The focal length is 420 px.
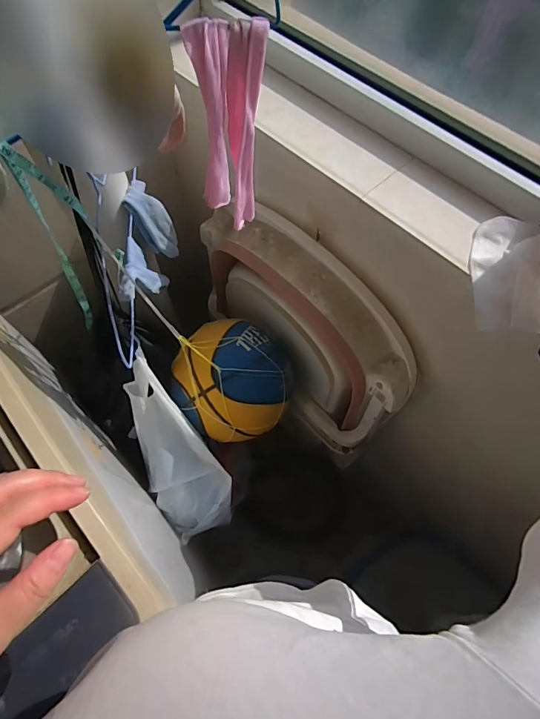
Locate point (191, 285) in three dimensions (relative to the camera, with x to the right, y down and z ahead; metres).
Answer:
(-0.173, -0.165, 0.921)

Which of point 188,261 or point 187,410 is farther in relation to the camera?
point 188,261

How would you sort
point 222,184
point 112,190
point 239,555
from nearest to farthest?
1. point 222,184
2. point 112,190
3. point 239,555

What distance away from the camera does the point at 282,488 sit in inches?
46.43

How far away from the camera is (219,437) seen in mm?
724

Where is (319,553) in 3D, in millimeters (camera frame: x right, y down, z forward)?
(136, 533, 1144)

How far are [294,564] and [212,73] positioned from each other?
1129 mm

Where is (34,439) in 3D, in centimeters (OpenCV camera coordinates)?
(-25.1, 8.5, 44.4)

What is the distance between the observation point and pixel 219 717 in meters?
0.170

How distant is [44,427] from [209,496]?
0.365m

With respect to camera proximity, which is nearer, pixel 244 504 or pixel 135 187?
pixel 135 187

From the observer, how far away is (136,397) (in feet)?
2.318

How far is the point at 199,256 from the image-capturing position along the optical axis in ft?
2.972

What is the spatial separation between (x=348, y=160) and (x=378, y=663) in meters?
0.531

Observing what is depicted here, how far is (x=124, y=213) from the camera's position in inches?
24.57

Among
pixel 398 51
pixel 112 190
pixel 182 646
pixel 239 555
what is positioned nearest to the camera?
pixel 182 646

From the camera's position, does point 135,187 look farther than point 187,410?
No

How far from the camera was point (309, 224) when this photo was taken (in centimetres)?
60.8

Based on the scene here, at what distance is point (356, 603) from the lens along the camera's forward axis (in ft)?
1.517

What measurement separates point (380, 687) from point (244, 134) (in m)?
0.433

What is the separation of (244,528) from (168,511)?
17.21 inches

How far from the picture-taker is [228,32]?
34.2 cm

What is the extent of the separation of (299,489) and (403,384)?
63.8 centimetres
